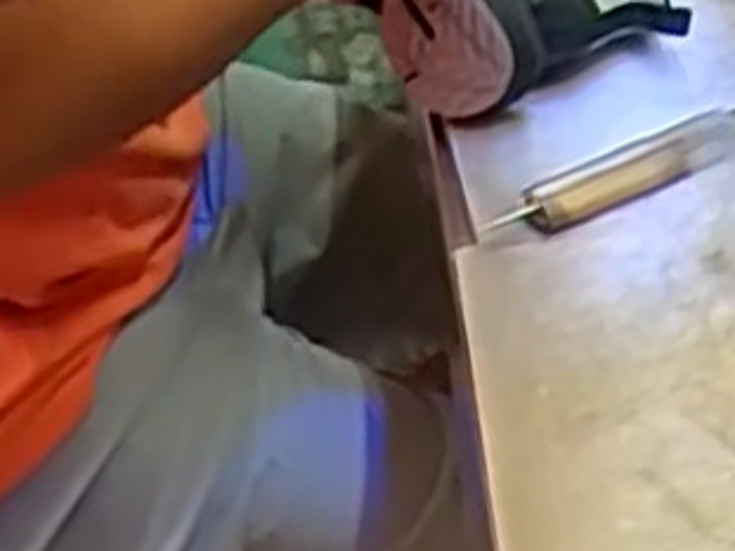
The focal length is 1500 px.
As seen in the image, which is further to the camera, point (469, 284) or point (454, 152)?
point (454, 152)

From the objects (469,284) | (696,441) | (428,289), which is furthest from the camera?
(428,289)

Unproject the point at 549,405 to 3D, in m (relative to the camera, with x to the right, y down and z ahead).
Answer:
(0.074, 0.053, 0.603)

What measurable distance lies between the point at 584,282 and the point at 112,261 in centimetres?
25.7

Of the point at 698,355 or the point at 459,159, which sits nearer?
the point at 698,355

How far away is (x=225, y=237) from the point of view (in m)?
0.885

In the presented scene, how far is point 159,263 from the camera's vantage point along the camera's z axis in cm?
81.6

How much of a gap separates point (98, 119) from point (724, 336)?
0.276 metres

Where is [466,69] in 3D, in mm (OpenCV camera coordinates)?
(48, -100, 724)

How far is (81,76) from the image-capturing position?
536mm

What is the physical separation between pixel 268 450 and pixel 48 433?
0.118 metres

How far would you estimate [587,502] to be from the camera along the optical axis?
0.568m

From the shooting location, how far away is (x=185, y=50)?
582 millimetres

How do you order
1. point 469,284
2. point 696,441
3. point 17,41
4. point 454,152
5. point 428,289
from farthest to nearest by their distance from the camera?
point 428,289 → point 454,152 → point 469,284 → point 696,441 → point 17,41

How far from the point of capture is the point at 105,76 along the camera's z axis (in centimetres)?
54.2

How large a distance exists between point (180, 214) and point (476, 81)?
20.6 centimetres

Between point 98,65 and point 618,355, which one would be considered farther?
point 618,355

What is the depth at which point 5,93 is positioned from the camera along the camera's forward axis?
52.0cm

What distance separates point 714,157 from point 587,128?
0.064 meters

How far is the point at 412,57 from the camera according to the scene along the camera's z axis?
75.9cm

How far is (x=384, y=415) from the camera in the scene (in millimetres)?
825

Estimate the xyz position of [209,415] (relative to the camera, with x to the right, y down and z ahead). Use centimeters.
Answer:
(-8.3, 7.4, 80.0)

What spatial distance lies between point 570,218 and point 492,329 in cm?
8.5
